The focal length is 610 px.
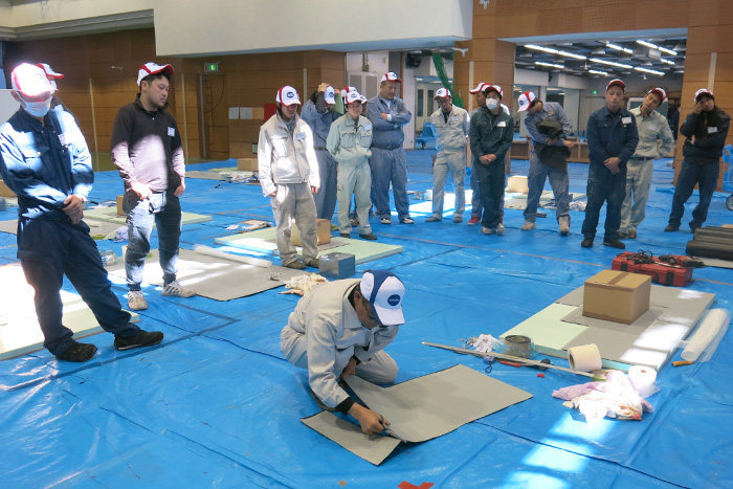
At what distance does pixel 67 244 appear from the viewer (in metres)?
3.47

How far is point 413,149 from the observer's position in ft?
66.5

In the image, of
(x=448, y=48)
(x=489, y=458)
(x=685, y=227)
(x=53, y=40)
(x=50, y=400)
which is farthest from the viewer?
(x=53, y=40)

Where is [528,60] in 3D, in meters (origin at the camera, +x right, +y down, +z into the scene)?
(5.89, -6.71, 22.19)

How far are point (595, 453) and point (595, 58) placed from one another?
21.6m

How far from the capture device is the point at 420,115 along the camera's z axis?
23.3m

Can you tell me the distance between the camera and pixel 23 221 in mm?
3373

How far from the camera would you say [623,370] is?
137 inches

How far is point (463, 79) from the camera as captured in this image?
12680 mm

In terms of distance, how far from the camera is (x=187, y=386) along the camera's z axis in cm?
334

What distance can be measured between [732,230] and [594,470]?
4582 mm

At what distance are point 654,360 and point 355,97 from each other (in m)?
4.17

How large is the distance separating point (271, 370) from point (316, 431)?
0.75m

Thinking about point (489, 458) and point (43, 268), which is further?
point (43, 268)

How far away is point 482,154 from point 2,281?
16.4 feet

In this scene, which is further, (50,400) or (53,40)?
(53,40)

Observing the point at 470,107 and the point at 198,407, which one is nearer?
the point at 198,407

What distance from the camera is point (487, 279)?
536 cm

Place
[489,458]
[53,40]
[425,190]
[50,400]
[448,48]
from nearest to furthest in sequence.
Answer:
1. [489,458]
2. [50,400]
3. [425,190]
4. [448,48]
5. [53,40]

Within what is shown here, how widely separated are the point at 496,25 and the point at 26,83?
34.8ft

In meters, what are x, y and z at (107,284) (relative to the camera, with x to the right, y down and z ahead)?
(-1.57, 0.24, 3.68)

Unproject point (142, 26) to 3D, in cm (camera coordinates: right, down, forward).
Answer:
(-628, -612, 1711)

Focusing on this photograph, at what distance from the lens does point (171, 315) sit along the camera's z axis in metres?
4.47
